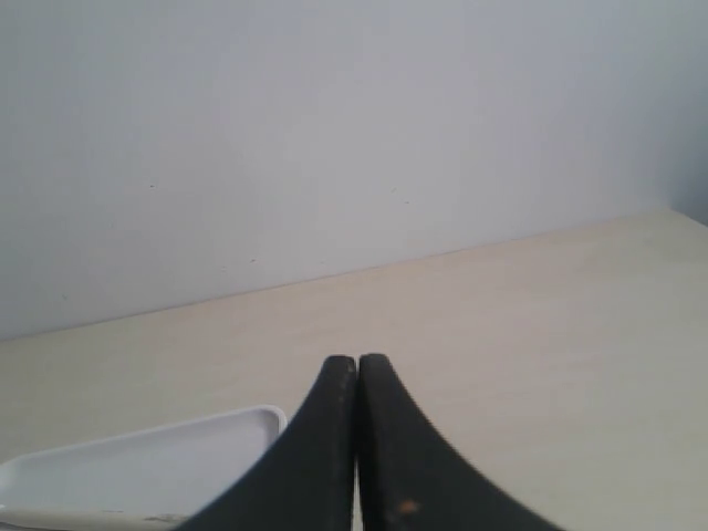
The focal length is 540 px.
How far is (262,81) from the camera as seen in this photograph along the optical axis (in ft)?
1.966

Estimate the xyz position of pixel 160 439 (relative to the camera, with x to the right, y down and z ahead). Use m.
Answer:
(-0.162, 0.165, 0.467)

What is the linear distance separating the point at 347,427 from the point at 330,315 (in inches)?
20.75

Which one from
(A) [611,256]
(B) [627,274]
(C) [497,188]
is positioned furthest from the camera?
(C) [497,188]

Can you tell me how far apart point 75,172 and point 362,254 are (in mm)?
351

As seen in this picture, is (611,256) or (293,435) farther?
(611,256)

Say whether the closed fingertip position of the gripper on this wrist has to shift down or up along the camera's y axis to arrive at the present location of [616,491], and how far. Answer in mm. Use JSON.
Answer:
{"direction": "down", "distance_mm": 119}

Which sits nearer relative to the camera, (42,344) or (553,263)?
(553,263)

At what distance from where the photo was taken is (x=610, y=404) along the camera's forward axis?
0.410 metres

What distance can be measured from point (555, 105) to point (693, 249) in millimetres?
217

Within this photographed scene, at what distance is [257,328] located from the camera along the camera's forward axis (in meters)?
0.618

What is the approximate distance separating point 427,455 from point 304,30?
56.5 centimetres

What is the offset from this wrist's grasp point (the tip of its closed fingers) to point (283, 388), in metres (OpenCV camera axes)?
(-0.065, 0.099, 0.383)

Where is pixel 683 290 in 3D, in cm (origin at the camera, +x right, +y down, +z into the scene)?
(31.9, 4.4, 53.1)

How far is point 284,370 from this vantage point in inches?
20.90

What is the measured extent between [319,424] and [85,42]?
608mm

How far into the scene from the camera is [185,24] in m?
0.570

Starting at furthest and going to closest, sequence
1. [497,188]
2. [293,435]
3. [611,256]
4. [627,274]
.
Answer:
[497,188]
[611,256]
[627,274]
[293,435]

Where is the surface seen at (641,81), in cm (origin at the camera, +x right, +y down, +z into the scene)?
(32.6, -18.5, 62.2)

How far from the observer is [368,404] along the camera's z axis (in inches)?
3.70

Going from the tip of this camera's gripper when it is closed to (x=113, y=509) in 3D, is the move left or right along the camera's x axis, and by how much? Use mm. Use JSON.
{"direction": "left", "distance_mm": 177}

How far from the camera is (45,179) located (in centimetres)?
63.6

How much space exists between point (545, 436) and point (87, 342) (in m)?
0.537

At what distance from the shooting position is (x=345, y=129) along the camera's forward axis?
627mm

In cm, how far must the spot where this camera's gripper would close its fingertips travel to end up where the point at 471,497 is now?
5.5

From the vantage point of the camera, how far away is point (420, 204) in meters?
0.672
